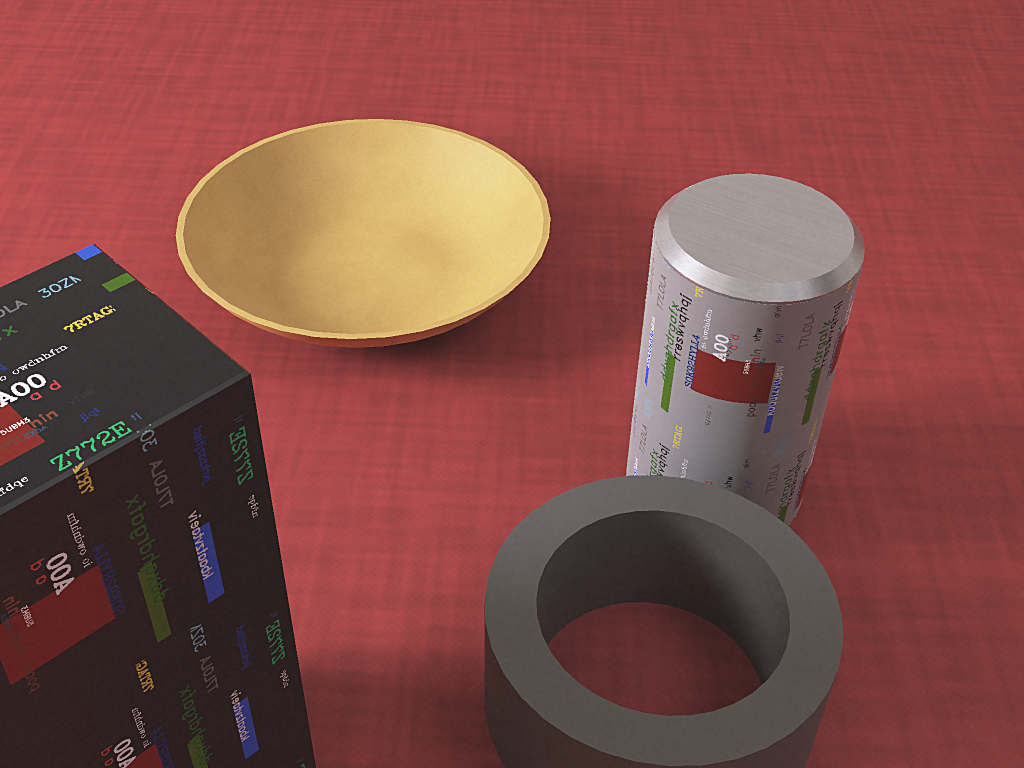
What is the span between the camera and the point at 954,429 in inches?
20.09

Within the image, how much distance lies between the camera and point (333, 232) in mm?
592

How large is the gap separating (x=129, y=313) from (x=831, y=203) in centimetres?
23.0

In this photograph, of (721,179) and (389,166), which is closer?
(721,179)

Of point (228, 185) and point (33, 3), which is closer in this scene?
point (228, 185)

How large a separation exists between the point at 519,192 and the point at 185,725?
0.32m

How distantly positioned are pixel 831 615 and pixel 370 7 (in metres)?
0.51

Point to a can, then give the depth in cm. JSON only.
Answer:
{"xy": [742, 335], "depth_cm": 39.0}

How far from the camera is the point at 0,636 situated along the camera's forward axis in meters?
0.26

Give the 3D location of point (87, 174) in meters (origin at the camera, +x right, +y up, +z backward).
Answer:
(-0.209, 0.103, -0.631)

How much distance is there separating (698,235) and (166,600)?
0.20 meters

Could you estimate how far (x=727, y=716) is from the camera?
35.7 cm

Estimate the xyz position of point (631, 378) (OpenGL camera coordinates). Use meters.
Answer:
(0.049, 0.002, -0.529)

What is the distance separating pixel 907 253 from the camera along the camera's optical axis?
59.5 cm

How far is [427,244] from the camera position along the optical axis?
1.926 ft

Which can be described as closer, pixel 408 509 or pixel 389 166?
pixel 408 509

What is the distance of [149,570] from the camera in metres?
0.28

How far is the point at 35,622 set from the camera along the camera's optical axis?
0.27 metres
